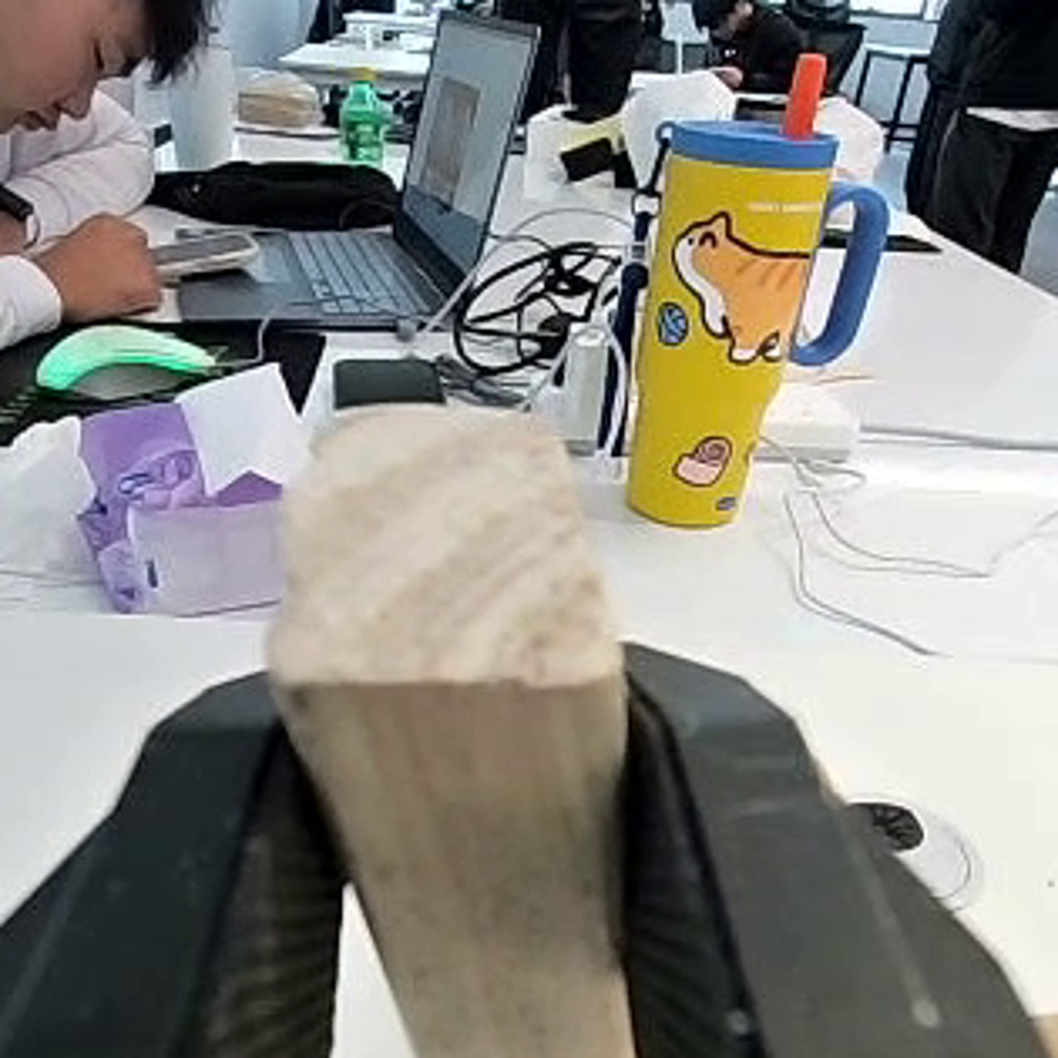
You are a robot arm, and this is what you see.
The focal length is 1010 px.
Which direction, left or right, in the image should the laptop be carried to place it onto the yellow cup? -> Right.
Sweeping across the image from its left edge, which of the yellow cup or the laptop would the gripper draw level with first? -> The laptop.
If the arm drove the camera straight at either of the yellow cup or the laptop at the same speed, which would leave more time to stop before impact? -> The laptop.
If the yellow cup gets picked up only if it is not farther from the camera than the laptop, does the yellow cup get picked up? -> Yes.
